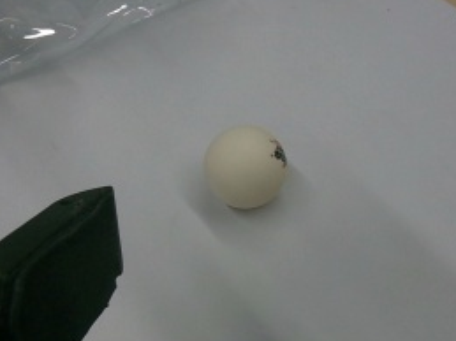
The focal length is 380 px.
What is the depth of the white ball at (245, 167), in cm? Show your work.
True size ~ 3.7 cm
Edge pixels: (245, 127), (245, 208)
Apparent size = 208 - 127 = 81 px
Depth = focal length * true size / apparent size = 380 * 3.7 / 81 = 17.4 cm
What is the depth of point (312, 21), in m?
0.275
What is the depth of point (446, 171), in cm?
21.8
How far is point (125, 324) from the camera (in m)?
0.162
